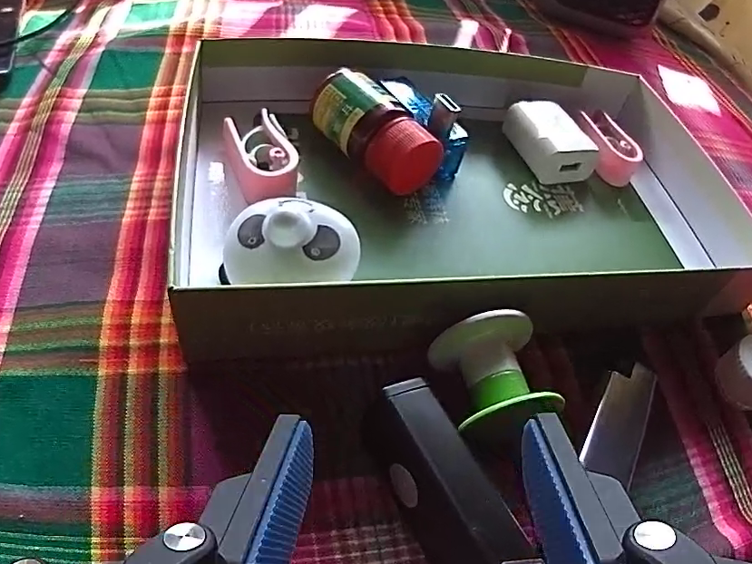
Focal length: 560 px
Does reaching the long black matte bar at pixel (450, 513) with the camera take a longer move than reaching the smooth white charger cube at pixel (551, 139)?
no

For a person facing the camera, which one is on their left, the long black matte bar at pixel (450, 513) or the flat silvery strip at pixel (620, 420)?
the flat silvery strip

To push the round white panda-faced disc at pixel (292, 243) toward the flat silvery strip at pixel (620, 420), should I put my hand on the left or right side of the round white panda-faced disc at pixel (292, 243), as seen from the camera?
left

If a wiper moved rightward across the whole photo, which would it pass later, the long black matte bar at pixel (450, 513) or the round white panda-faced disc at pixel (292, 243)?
the long black matte bar

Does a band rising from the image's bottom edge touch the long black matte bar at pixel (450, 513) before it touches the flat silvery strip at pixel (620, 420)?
yes

